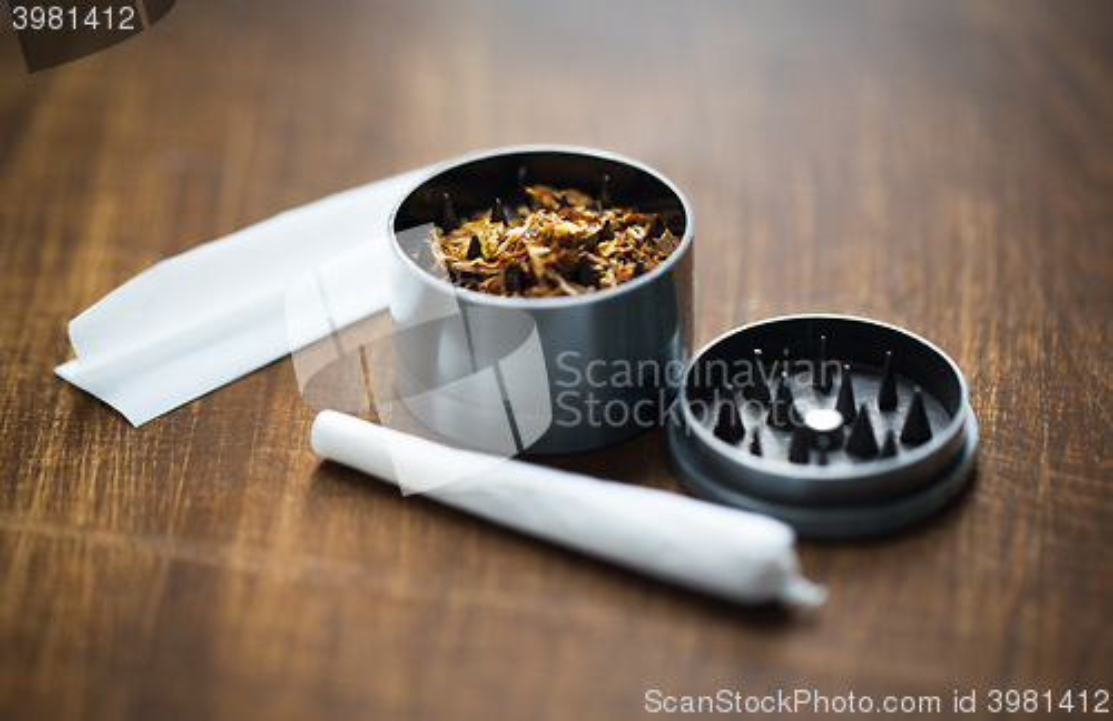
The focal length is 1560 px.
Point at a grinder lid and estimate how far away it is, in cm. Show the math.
Location: (824, 426)
Edges: (671, 412), (976, 437)
Size in the image = sqrt((976 - 671)^2 + (437 - 412)^2) = 306 px
Actual size: about 4.9 cm
Distance = focal length * actual size / size in the image = 1560 * 4.9 / 306 = 25.0 cm
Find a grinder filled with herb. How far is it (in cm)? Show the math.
Location: (546, 245)
Edges: (419, 254), (677, 239)
Size in the image = sqrt((677 - 419)^2 + (254 - 239)^2) = 258 px
Actual size: about 4.4 cm
Distance = focal length * actual size / size in the image = 1560 * 4.4 / 258 = 26.6 cm
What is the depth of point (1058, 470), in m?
0.25
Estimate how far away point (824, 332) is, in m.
0.27
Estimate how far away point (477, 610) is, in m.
0.23
